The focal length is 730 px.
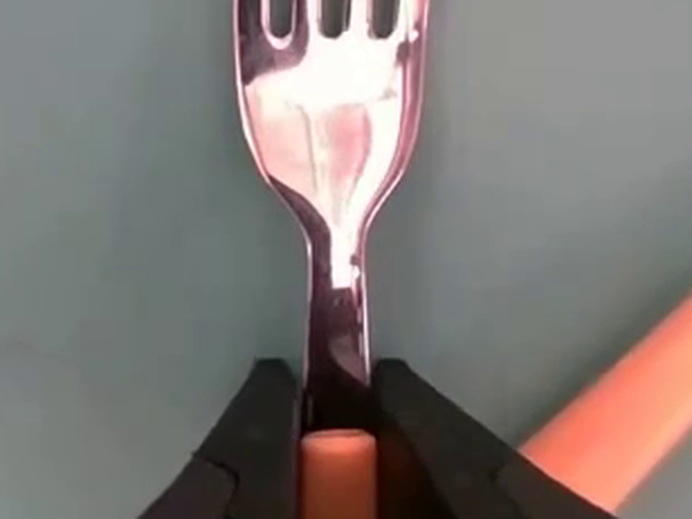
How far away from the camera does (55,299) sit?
97mm

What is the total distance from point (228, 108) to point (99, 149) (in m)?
0.018

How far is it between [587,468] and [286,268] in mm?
47

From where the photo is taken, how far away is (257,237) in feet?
0.328

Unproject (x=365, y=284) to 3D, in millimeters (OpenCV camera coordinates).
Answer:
(2, 3, 94)

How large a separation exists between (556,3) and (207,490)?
74 millimetres

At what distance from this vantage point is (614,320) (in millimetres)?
110

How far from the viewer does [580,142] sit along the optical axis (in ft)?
0.339

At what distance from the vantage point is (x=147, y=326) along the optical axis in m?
0.100

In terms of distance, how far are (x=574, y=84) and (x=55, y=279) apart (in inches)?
2.93

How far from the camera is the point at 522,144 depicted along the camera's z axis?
102 millimetres

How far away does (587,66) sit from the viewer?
0.332 feet

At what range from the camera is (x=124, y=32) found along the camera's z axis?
0.300ft

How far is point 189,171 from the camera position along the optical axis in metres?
0.096

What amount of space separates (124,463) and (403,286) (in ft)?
0.159

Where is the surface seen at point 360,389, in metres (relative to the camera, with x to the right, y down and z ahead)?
(0.002, 0.017, 0.094)

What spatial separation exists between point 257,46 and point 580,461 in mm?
67

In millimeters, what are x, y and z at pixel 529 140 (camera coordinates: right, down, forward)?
(24, -16, 102)
